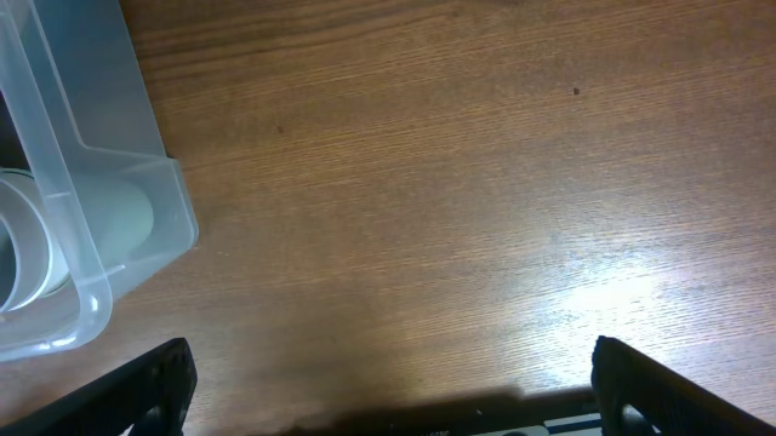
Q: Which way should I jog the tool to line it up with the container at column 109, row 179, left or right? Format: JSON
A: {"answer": "left"}
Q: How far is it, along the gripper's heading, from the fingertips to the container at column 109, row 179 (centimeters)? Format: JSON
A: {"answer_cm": 17.4}
